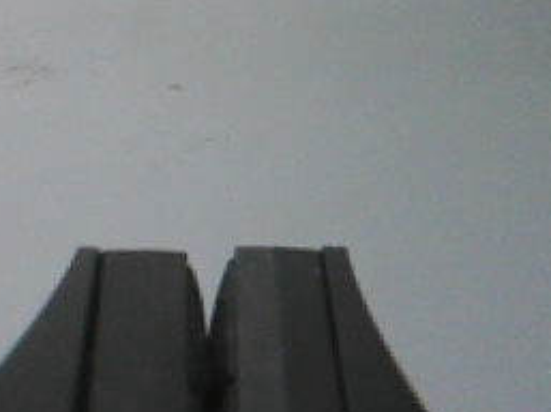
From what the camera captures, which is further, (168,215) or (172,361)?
(168,215)

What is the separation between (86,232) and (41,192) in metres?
0.133

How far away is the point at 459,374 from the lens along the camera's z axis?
142.7cm

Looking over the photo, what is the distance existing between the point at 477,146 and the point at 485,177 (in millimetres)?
94

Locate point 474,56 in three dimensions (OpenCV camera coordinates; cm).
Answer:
(40.6, -30.3, 216.1)

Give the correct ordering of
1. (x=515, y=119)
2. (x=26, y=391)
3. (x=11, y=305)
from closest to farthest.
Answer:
1. (x=26, y=391)
2. (x=11, y=305)
3. (x=515, y=119)

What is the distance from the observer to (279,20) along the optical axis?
2244mm

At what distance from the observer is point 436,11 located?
2.330m

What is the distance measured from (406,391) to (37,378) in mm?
39

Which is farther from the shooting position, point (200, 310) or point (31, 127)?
point (31, 127)

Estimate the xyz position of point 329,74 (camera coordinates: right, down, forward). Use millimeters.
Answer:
(106, -256, 2056)

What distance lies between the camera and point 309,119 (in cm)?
191.8

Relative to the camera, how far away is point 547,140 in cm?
191.4

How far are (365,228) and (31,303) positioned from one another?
520 mm

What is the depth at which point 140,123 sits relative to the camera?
186.1 centimetres

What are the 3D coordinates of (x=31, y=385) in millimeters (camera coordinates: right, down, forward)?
(-26, 19, 114)

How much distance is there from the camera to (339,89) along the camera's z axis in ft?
6.621

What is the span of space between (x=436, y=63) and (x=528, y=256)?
61.3 centimetres

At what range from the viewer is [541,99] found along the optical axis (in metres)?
2.034

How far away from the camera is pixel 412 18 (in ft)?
7.548

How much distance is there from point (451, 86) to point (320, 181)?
437mm

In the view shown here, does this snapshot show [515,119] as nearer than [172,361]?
No

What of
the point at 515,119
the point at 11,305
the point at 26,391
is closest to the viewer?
the point at 26,391
